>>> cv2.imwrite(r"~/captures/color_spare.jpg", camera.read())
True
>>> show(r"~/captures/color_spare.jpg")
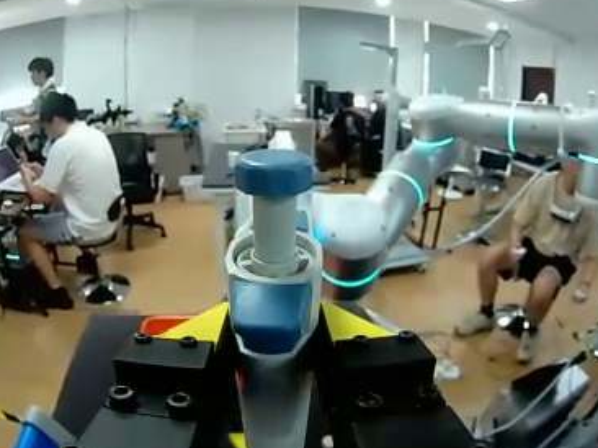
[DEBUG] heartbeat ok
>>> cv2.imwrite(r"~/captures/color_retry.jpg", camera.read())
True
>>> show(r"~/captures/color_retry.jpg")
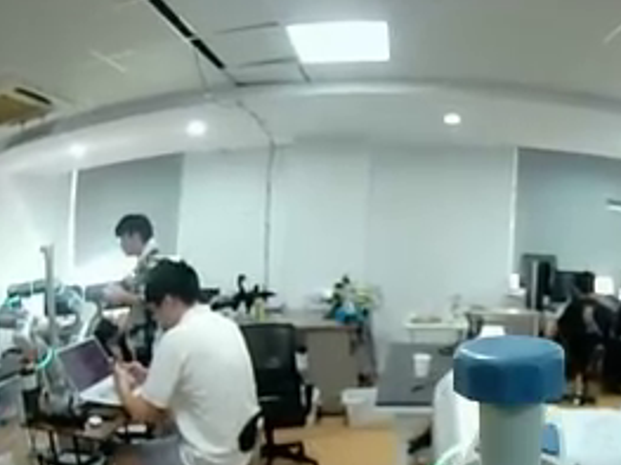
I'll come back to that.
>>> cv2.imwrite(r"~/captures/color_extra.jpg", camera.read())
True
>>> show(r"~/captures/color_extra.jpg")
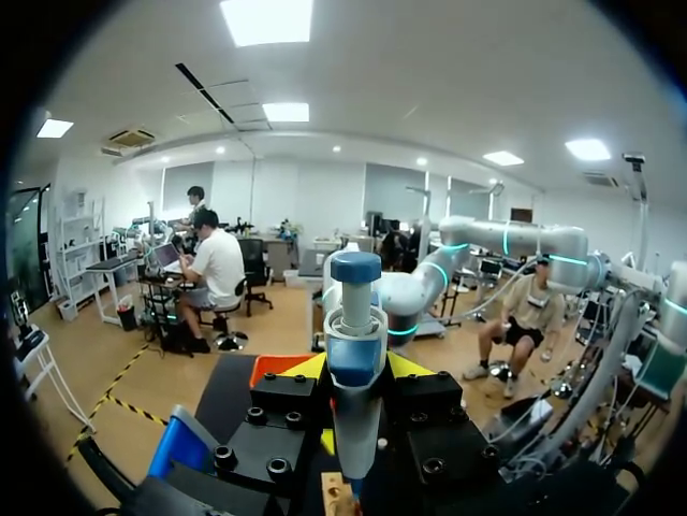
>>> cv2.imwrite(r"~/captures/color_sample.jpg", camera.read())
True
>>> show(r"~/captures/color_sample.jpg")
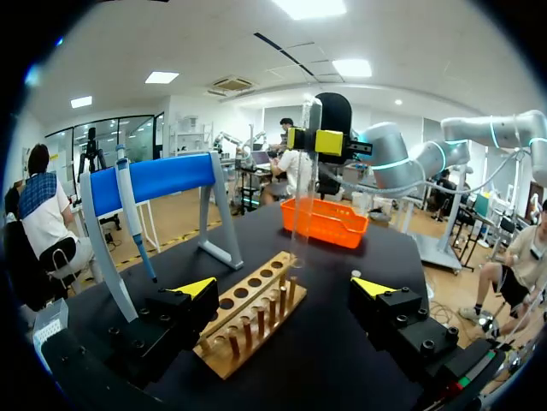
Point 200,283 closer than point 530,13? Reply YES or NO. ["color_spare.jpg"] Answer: YES
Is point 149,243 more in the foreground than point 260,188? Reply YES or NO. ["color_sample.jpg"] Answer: YES
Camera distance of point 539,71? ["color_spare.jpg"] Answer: I'd say 5.04 meters.
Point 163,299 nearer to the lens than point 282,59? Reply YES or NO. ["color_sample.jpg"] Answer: YES
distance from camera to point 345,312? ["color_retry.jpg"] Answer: Roughly 4.04 meters from the viewpoint.
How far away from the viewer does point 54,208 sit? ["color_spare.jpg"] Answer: The depth is 1.63 meters.
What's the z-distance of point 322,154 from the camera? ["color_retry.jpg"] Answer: I'd estimate 5.35 meters.
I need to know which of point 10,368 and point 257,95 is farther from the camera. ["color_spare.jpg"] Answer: Point 257,95, it's more distant.
